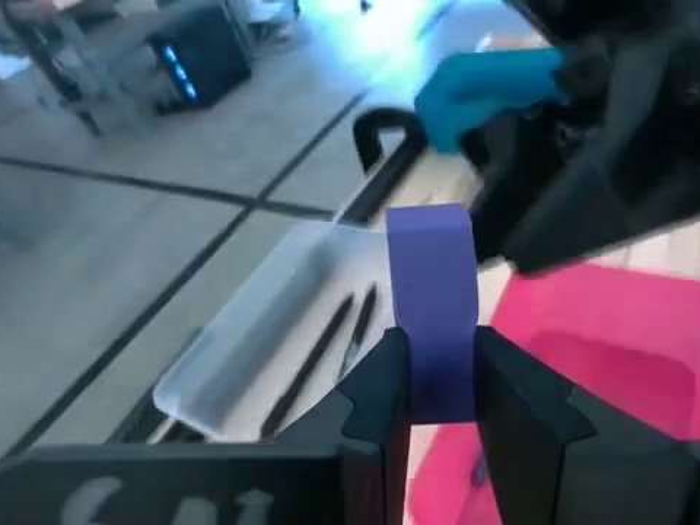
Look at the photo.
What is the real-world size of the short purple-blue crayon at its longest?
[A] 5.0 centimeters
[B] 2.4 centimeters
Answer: [A]
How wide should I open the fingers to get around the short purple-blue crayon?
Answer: 1.8 centimeters
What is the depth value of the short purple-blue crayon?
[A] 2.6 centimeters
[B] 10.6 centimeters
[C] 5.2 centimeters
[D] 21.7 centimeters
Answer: [B]
